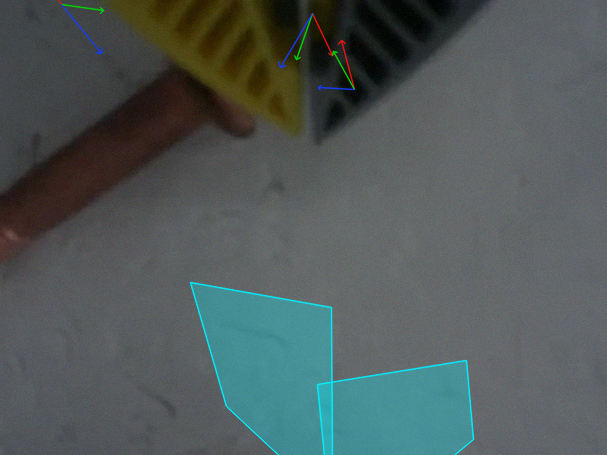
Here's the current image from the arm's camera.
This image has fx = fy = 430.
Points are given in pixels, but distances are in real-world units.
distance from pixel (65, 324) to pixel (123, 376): 0.028 meters
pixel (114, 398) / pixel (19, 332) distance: 0.042 meters
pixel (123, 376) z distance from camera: 0.148 meters
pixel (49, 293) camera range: 0.155 meters
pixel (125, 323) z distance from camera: 0.151 meters
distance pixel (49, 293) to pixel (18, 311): 0.012 meters
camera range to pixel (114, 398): 0.146 meters
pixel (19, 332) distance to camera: 0.152 meters
